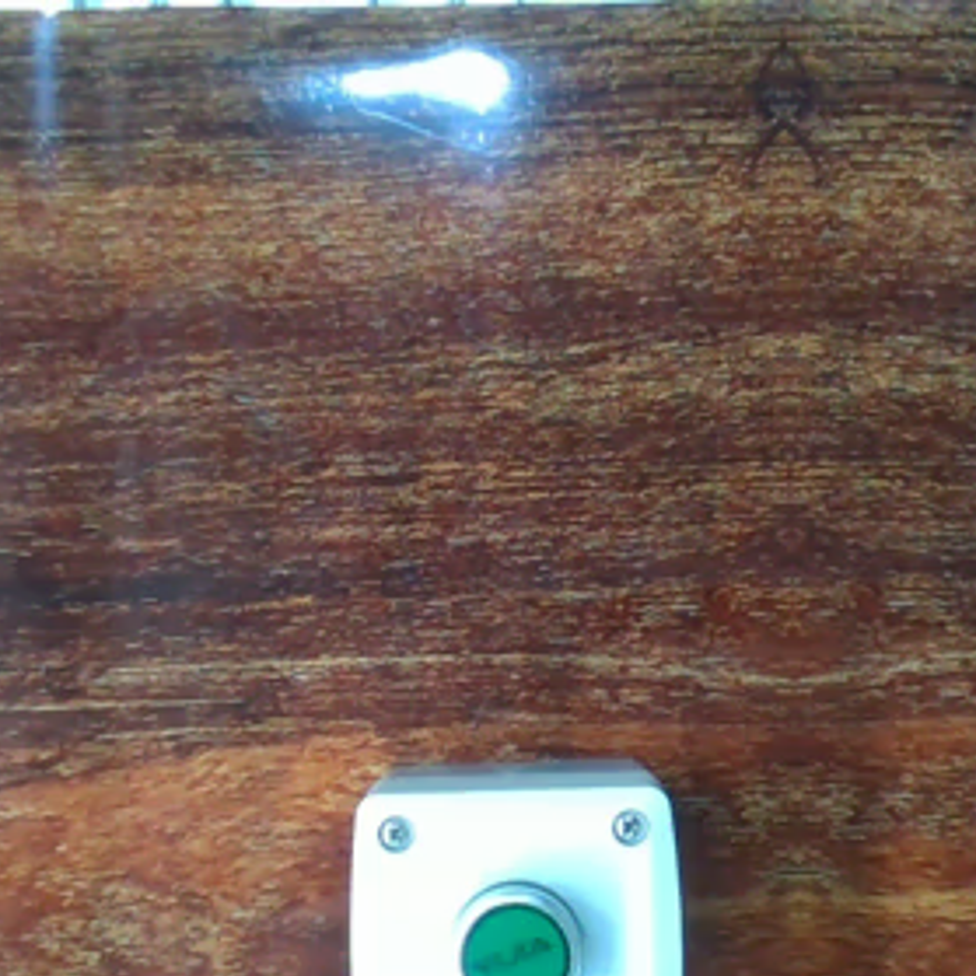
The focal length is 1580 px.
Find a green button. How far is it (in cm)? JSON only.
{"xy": [515, 942], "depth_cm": 33.6}
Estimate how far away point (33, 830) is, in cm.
41.8
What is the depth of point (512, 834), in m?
0.35
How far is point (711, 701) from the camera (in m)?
0.42
